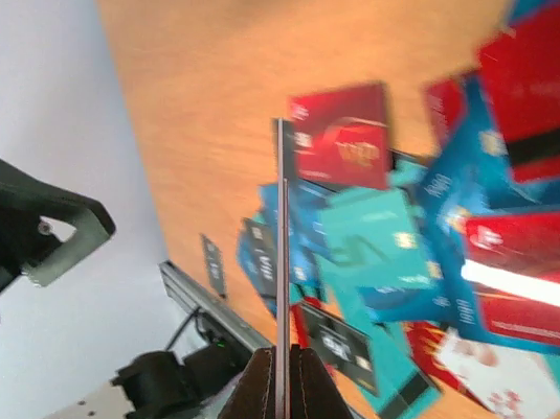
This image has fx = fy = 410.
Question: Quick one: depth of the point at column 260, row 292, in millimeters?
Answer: 422 mm

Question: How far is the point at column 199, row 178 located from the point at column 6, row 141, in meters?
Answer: 0.378 m

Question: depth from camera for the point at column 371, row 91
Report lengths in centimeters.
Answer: 21.1 cm

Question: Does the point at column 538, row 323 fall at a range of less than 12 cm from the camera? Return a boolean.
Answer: false

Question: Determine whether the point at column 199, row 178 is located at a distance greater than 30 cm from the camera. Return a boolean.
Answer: true

